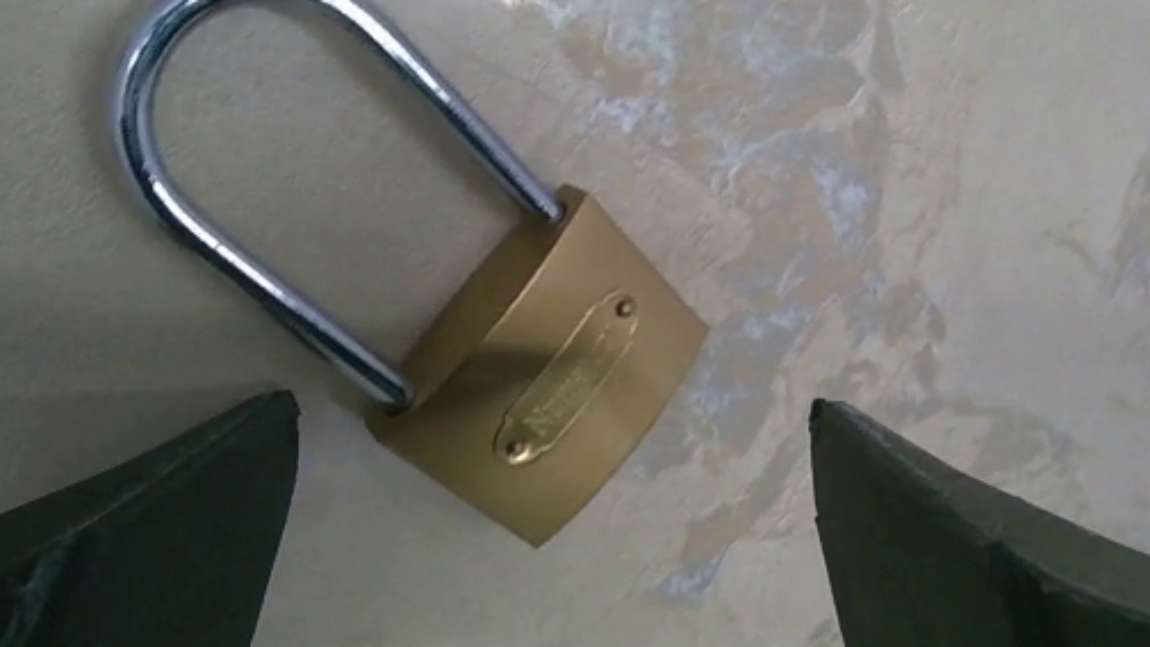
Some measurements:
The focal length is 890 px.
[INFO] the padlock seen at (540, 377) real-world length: 4.4in
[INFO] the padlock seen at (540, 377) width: 1.8in
